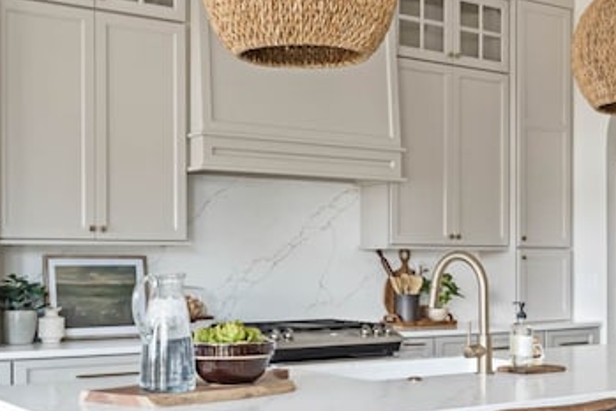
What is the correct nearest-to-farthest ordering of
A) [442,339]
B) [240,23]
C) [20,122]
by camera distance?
[240,23], [20,122], [442,339]

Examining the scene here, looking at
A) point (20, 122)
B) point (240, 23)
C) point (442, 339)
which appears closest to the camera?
point (240, 23)

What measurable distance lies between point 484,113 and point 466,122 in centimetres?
15

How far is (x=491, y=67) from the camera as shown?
5961 millimetres

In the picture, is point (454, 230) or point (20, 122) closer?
point (20, 122)

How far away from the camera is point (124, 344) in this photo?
177 inches

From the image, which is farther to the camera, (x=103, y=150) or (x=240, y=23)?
(x=103, y=150)

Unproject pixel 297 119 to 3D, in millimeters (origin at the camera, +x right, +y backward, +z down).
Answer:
(-49, -5113, -427)

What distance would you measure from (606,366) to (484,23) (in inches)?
122

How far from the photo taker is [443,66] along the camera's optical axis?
18.9 ft

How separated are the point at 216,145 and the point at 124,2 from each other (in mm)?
747

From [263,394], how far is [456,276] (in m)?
3.58

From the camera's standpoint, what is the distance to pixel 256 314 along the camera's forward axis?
540cm

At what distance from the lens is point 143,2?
4.78 m

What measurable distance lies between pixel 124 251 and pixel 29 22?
1141 mm

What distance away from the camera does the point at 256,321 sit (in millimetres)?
5370

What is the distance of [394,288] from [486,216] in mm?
695

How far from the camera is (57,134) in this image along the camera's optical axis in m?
4.53

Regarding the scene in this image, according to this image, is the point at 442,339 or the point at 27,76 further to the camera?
the point at 442,339

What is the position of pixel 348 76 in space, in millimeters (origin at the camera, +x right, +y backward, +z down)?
(212, -5304, -663)

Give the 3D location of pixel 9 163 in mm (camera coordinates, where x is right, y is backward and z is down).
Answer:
(-1245, -4424, -173)

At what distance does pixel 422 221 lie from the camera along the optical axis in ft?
18.5

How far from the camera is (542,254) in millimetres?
6115
